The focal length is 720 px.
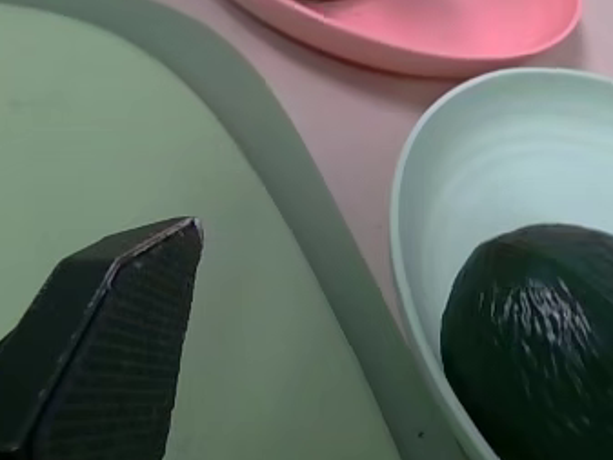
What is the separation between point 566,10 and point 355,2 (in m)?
0.09

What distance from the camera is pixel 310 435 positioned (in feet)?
0.51

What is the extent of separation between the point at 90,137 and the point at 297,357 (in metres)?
0.08

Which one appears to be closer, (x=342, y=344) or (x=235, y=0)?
(x=342, y=344)

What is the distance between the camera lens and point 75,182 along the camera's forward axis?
181 millimetres

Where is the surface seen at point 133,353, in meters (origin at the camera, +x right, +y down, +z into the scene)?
(-0.018, 0.013, 0.079)

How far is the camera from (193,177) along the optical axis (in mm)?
192

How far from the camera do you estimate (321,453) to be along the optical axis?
0.15 metres

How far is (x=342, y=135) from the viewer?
22.2cm

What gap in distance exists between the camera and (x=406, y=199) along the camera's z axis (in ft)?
0.64

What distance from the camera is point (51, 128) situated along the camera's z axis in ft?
0.62

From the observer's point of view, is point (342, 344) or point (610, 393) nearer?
point (610, 393)

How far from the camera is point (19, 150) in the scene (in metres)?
0.18

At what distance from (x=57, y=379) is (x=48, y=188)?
123 millimetres

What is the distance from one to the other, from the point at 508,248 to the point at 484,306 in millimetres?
15

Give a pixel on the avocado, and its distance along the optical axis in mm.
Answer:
(602,382), 138 mm

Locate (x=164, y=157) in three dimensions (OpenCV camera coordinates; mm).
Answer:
(-37, -19, 193)

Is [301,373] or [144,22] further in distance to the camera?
[144,22]
